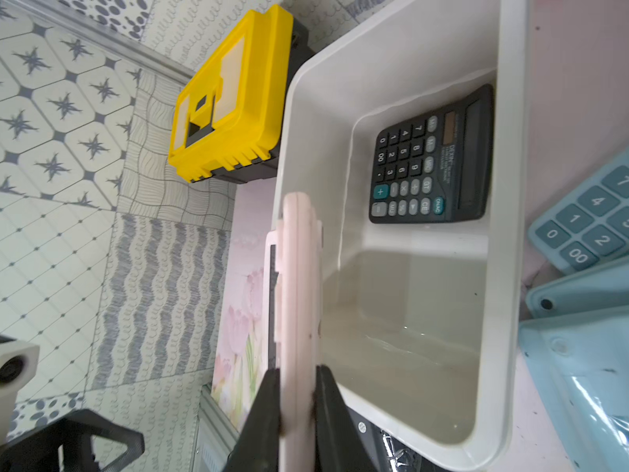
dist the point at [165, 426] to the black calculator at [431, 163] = 0.794 m
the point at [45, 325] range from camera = 0.472 m
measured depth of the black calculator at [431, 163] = 0.291 m
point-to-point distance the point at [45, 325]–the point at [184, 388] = 0.336 m
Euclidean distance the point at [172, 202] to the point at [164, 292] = 0.206 m
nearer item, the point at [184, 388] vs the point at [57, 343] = the point at [57, 343]
